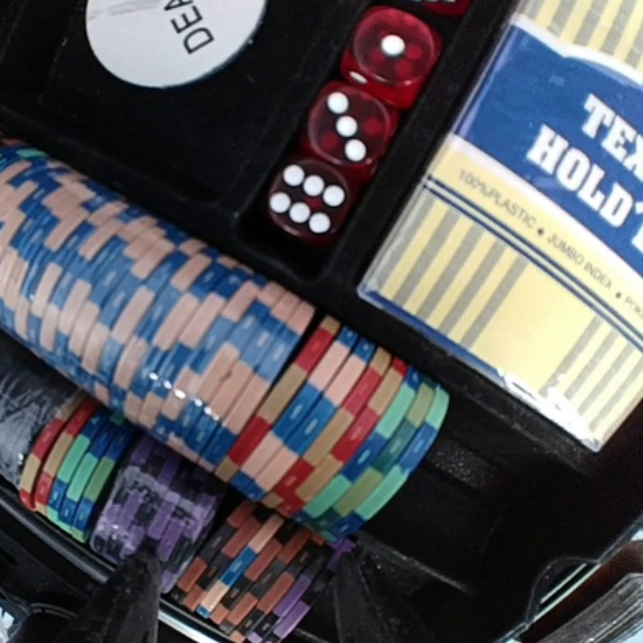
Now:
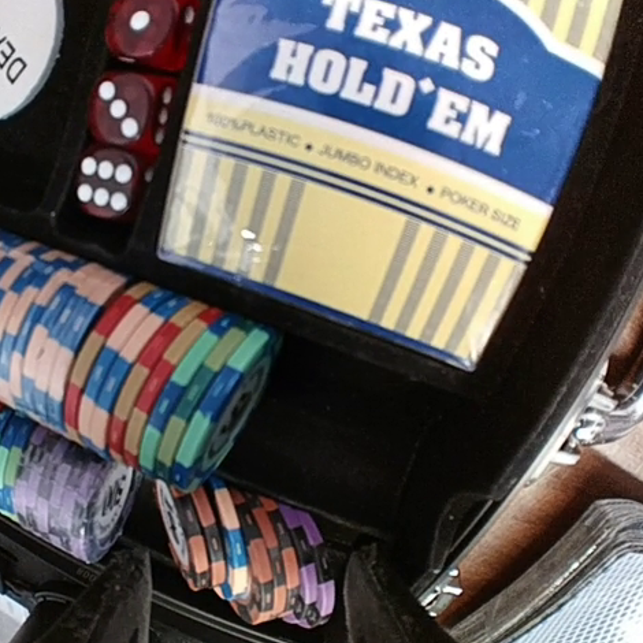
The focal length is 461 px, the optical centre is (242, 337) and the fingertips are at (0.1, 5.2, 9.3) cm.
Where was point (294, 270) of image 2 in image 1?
[492, 338]
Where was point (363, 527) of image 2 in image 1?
[441, 576]
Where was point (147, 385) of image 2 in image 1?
[349, 432]
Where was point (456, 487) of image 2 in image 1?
[558, 550]
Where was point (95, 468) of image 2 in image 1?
[207, 501]
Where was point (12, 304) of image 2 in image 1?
[191, 310]
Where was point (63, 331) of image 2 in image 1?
[259, 356]
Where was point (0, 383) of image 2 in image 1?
[149, 398]
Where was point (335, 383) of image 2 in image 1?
[455, 443]
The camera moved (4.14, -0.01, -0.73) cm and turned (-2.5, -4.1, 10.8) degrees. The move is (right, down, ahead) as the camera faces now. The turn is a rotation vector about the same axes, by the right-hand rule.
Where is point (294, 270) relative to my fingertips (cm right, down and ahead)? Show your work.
In image 1: (492, 338)
Lens distortion: too large to triangulate
Depth by eye ≈ 8.1 cm
Right of the camera = (x - centre x) * depth / focal length = (294 - 242) * 8.1 / 461 = 0.9 cm
Down from the camera = (y - centre y) * depth / focal length = (270 - 337) * 8.1 / 461 = -1.2 cm
From the fingertips = (right, down, depth) - fingertips = (0.9, -1.2, 8.1) - (0.1, 5.2, 9.3) = (0.8, -6.4, -1.2) cm
Between the fingers? no
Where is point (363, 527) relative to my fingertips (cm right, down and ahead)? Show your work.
In image 1: (441, 576)
Lens distortion: too large to triangulate
Depth by eye ≈ 10.3 cm
Right of the camera ≈ 2.9 cm
Down from the camera ≈ 4.6 cm
From the fingertips = (right, down, depth) - fingertips = (2.9, 4.6, 10.3) - (0.1, 5.2, 9.3) = (2.8, -0.6, 1.0) cm
Between the fingers? maybe
